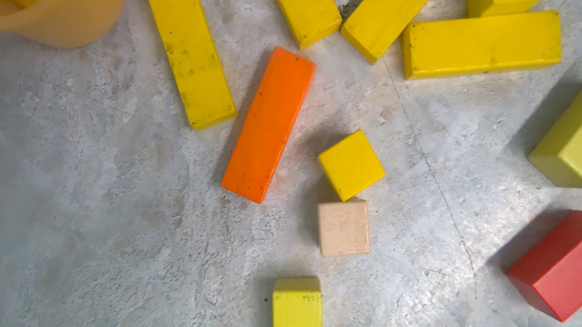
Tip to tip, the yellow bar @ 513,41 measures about nine centimetres.
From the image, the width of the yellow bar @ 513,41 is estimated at three centimetres.
